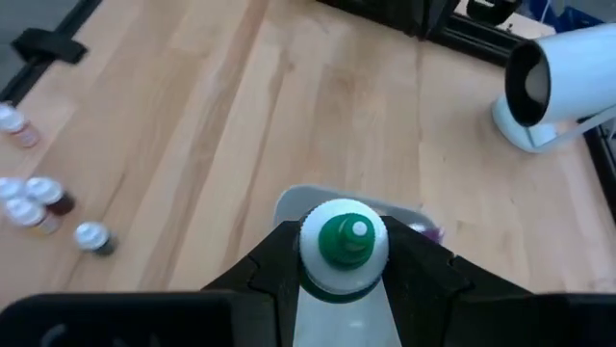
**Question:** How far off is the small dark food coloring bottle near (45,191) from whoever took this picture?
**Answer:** 9.0 inches.

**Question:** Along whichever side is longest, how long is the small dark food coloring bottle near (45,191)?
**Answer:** 1.6 inches.

